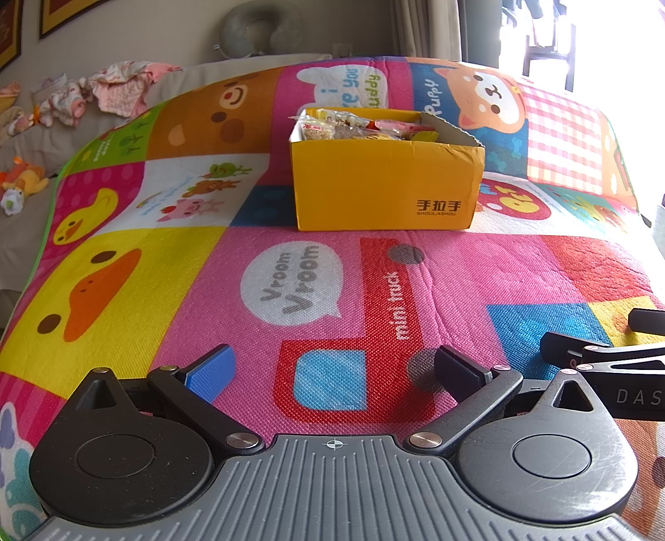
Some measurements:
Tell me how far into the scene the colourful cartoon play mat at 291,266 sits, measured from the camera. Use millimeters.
225 mm.
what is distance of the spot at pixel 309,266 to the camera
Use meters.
0.225 m.
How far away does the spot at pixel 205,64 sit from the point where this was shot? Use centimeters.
85.3 cm.
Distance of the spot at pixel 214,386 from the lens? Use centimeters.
11.7 cm.
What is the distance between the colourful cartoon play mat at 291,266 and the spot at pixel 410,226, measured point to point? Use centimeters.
11.0 cm.
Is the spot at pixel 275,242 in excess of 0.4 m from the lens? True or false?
False.
